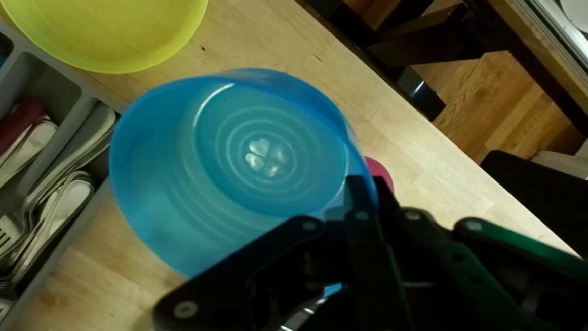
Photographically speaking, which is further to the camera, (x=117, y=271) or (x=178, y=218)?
(x=117, y=271)

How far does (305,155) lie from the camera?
0.196 meters

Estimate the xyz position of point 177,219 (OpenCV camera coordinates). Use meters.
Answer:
(-0.063, 0.029, 0.202)

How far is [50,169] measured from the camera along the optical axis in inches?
13.79

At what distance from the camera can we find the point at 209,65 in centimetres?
37.9

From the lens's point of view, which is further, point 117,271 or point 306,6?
point 306,6

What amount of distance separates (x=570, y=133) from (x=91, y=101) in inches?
65.44

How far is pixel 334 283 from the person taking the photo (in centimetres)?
12.9

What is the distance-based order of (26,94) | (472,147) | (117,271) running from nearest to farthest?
(26,94)
(117,271)
(472,147)

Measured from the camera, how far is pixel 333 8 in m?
1.127

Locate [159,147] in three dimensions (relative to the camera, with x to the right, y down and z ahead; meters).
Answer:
(-0.068, -0.009, 0.187)

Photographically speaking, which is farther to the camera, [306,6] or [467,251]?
[306,6]

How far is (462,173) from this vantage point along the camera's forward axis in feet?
1.449

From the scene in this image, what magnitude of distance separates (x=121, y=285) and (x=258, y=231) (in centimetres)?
28.0

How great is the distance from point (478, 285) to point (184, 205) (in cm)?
15.6

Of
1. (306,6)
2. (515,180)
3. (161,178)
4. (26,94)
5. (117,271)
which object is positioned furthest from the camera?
(515,180)

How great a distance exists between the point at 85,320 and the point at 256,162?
34.6 cm

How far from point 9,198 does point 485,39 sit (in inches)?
26.96

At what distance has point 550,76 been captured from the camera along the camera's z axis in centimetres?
55.8

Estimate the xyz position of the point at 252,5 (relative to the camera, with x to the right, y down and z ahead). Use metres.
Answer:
(-0.041, -0.158, 0.366)

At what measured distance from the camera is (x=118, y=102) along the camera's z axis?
1.224ft

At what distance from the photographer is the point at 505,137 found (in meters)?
1.400

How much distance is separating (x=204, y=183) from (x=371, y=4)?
1133 millimetres
